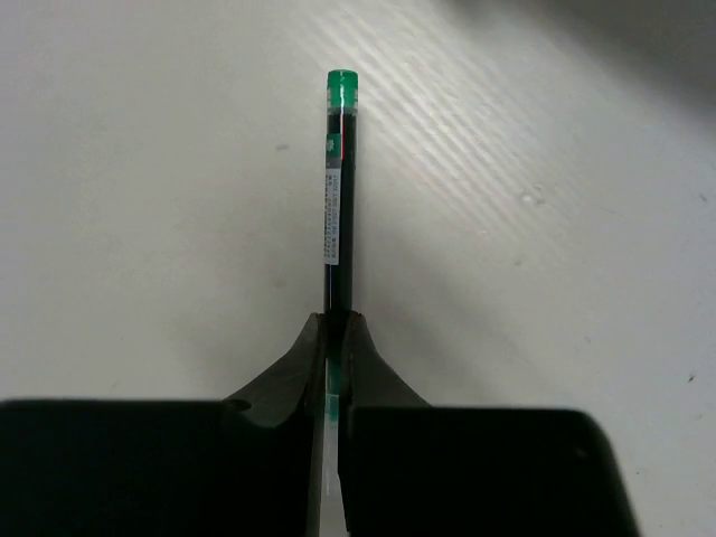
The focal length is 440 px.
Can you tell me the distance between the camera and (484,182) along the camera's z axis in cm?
16.0

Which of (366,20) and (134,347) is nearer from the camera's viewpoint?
(366,20)

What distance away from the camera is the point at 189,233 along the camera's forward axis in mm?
171

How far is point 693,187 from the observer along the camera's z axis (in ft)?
0.511

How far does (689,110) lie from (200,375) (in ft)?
0.685

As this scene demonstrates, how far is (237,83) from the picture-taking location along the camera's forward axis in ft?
0.525

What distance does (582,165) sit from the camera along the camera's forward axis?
157 mm

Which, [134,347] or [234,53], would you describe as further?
[134,347]

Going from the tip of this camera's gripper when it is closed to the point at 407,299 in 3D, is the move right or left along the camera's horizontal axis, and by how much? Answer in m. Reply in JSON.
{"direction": "right", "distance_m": 0.025}

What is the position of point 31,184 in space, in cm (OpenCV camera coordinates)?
(-13.0, -3.6, 17.2)

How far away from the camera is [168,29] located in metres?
0.158

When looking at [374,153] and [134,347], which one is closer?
[374,153]

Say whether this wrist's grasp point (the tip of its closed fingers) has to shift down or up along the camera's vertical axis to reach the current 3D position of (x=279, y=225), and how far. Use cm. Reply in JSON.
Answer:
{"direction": "up", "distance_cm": 3.6}

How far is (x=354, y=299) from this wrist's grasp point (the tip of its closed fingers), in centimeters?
2.3

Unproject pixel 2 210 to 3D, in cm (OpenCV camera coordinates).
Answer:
(-14.4, -2.6, 17.5)

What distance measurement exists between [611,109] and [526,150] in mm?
32

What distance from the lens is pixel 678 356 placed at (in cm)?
16.7

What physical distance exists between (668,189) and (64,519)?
18.9 cm

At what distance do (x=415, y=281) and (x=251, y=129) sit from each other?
8.4 centimetres

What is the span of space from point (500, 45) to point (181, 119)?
0.119 meters

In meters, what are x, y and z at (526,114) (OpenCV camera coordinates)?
(0.060, -0.057, 0.155)

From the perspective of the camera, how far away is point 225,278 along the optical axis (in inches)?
6.83

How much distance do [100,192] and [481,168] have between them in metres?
0.147

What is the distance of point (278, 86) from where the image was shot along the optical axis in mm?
159

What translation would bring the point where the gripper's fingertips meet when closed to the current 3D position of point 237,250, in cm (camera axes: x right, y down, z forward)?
(-4.1, -2.6, 2.2)
